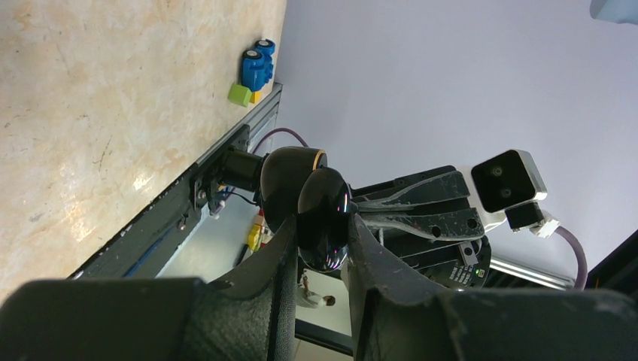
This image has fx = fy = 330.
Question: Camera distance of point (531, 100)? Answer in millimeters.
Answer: That's 682 mm.

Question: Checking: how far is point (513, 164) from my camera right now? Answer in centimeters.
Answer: Approximately 24.9 cm.

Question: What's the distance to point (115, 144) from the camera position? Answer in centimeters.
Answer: Point (115, 144) sits about 28.3 cm away.

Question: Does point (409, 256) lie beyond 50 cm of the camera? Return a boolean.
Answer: False

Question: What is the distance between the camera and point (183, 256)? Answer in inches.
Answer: The depth is 19.8 in.

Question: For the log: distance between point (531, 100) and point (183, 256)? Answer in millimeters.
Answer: Roughly 741 mm in a straight line.

